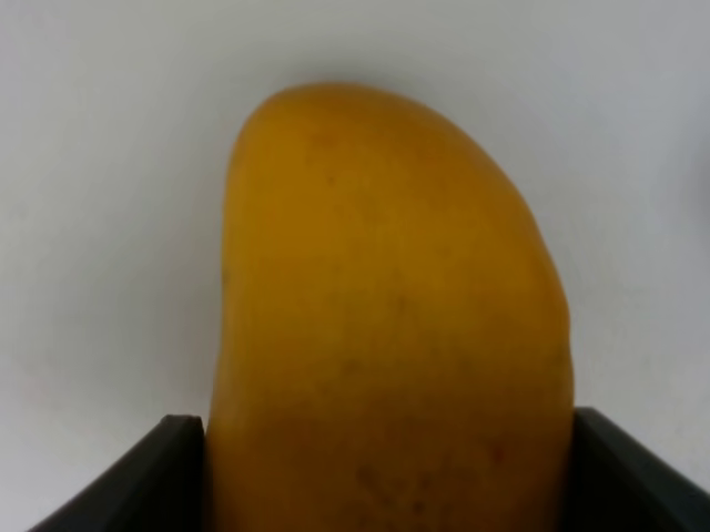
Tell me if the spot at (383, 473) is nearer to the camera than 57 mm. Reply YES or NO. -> NO
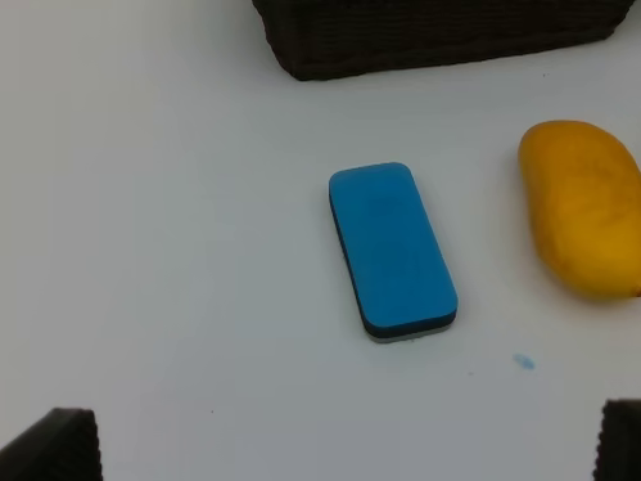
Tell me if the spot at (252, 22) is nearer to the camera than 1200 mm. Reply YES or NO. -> YES
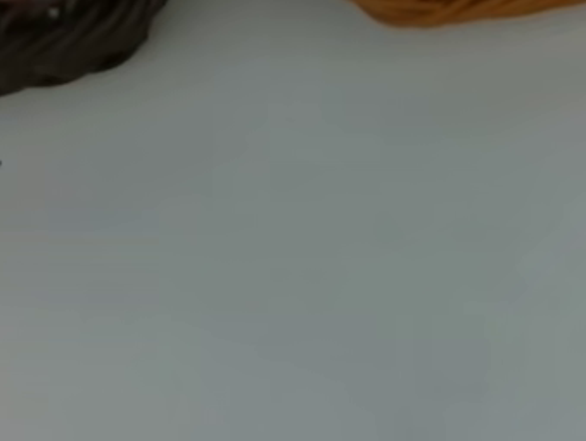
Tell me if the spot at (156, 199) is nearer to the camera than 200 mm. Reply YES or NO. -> NO
